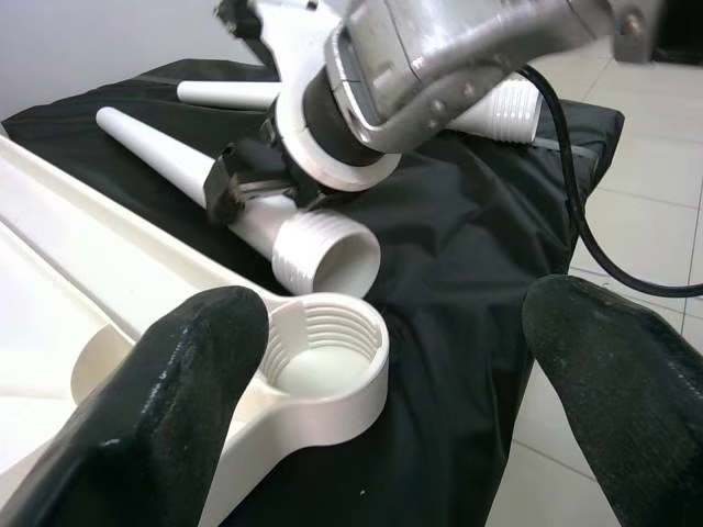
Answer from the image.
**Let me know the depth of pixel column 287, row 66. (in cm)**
20 centimetres

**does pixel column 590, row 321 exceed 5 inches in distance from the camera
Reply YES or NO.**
NO

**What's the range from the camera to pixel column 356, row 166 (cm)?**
21 centimetres

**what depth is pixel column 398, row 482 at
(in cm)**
18 centimetres

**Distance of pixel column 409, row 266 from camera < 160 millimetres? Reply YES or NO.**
NO

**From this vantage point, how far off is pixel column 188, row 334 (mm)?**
71 millimetres

